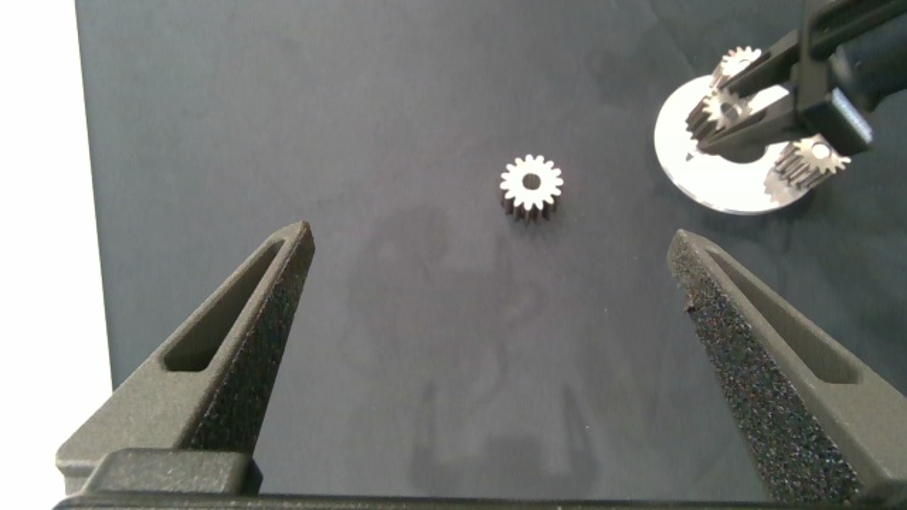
In camera coordinates, the round silver plate has a depth of 15.4 inches.
A gripper closing on the small gear near (530, 179) needs an opening of about 2.0 inches.
The camera sees the smaller gear near (729, 63) at a depth of 15.3 inches.
The z-distance from the camera to the small gear near (530, 179) is 15.4 inches.
The direct distance between the round silver plate near (739, 189) and the smaller gear near (729, 63) works out to 4.3 inches.
